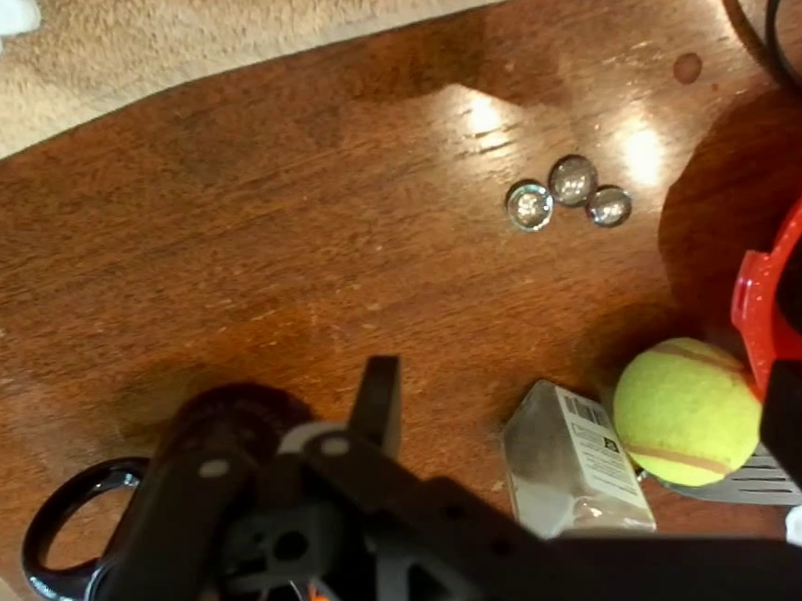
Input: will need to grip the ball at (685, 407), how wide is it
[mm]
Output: It measures about 59 millimetres.
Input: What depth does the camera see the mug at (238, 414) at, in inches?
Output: That's 11.6 inches.
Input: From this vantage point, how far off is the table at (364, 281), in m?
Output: Maybe 0.298 metres.
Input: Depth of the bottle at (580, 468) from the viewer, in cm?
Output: I'd estimate 27.4 centimetres.
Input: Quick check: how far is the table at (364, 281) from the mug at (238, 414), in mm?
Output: Roughly 80 millimetres.
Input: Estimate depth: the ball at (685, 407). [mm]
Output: I'd estimate 274 millimetres.
